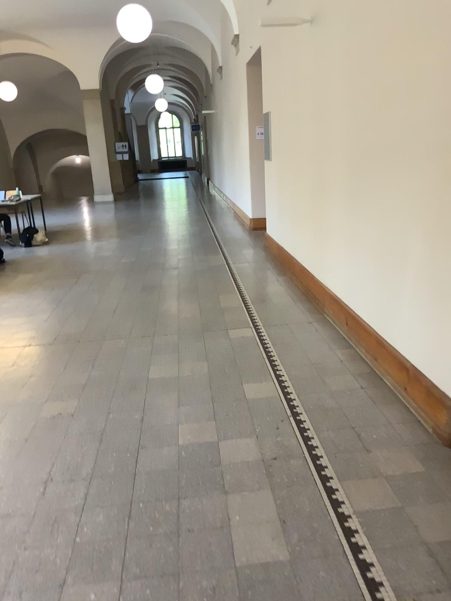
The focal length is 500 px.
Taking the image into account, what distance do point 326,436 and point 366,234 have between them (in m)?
1.44

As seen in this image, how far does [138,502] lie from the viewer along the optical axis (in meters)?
2.11

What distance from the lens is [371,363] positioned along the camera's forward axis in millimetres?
3264

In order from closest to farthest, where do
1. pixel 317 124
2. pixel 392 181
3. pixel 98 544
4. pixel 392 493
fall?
pixel 98 544 < pixel 392 493 < pixel 392 181 < pixel 317 124

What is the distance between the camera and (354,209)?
3.51m

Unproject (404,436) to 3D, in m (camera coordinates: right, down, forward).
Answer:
(0.88, 0.70, 2.46)

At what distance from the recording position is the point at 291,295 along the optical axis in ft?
15.9

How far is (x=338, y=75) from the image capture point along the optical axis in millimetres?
3639

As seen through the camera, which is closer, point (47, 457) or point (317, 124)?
point (47, 457)

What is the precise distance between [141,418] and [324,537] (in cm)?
125

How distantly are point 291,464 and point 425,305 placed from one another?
3.50 feet

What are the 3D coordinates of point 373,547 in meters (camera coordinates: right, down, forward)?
(0.54, 0.91, 1.80)

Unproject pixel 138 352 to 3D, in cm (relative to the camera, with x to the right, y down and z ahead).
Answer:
(-63, 43, 367)

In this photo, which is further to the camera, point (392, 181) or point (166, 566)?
point (392, 181)

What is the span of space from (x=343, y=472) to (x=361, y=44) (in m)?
2.52

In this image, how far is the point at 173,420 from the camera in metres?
2.74

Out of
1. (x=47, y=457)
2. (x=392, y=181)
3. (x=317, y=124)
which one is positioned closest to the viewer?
(x=47, y=457)

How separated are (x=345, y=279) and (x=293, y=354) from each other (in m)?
0.78

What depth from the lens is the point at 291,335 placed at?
12.7 ft

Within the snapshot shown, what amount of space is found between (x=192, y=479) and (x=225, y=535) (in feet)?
1.26

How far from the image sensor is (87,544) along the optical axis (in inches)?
74.7

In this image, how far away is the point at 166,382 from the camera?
3.18 metres

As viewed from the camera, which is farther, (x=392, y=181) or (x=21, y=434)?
(x=392, y=181)
